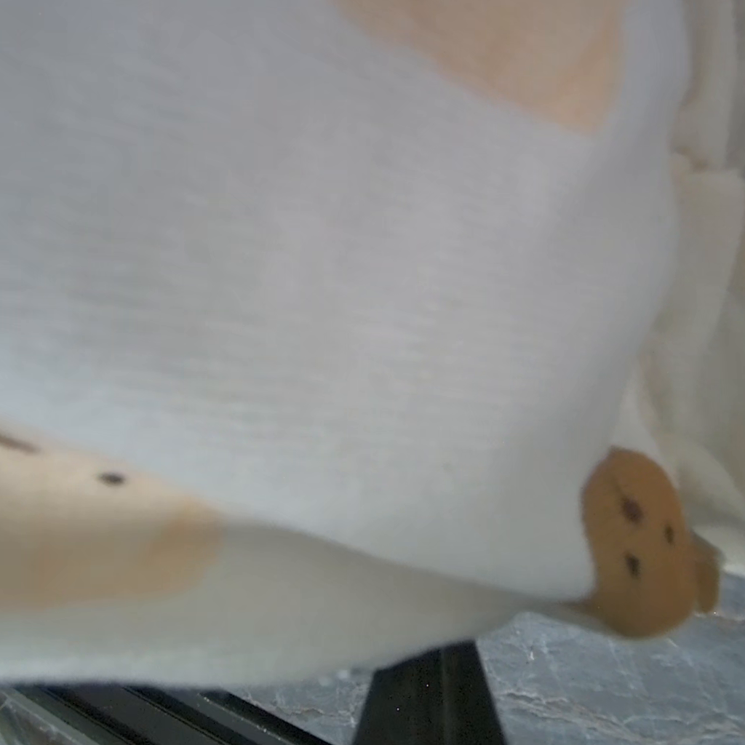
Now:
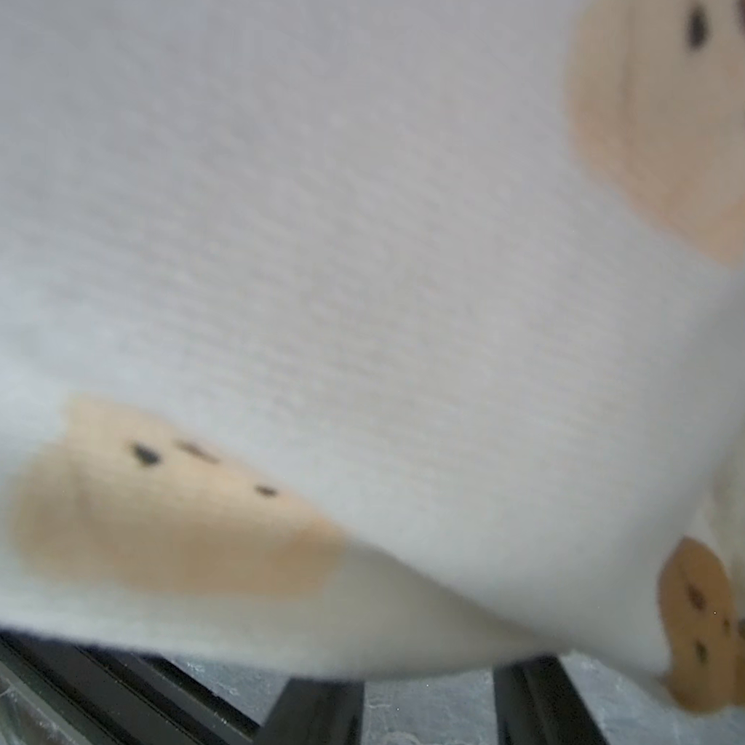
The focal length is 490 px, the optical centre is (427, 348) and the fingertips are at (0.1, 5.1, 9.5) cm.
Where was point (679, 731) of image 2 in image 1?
[614, 645]
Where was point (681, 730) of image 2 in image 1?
[616, 644]
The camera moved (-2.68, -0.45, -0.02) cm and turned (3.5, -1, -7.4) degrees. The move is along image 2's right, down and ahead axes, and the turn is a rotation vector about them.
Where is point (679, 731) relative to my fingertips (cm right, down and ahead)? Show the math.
Same point in image 1: (614, 645)
Lens distortion: small
With the camera's turn undone = (614, 645) rotated by (-3.5, 1, 7.4) degrees = (588, 713)
Shift in x = 588 − 679 = -91 px
Pixels from centre = 588 − 427 = 161 px
Depth = (focal length × move right − pixels from centre × move ahead) ÷ shift = (490 × (-2.68) − 161 × (-0.02)) ÷ (-91) = (-1313.2 − (-3.22)) ÷ (-91) = -1309.98 ÷ (-91) = 14.4 cm
Right of the camera ≈ 7.4 cm
Down from the camera ≈ 10.5 cm
From the fingertips = (right, down, depth) − fingertips = (7.4, 10.5, 14.4) − (0.1, 5.1, 9.5) = (7.3, 5.4, 4.9) cm
Between the fingers? no
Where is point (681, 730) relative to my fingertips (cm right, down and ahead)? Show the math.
Same point in image 1: (616, 644)
Lens distortion: small
With the camera's turn undone = (616, 644) rotated by (-3.5, 1, 7.4) degrees = (590, 712)
Shift in x = 590 − 681 = -91 px
Pixels from centre = 590 − 427 = 163 px
Depth = (focal length × move right − pixels from centre × move ahead) ÷ shift = (490 × (-2.68) − 163 × (-0.02)) ÷ (-91) = (-1313.2 − (-3.26)) ÷ (-91) = -1309.94 ÷ (-91) = 14.4 cm
Right of the camera ≈ 7.5 cm
Down from the camera ≈ 10.5 cm
From the fingertips = (right, down, depth) − fingertips = (7.5, 10.5, 14.4) − (0.1, 5.1, 9.5) = (7.4, 5.4, 4.9) cm
Between the fingers? no
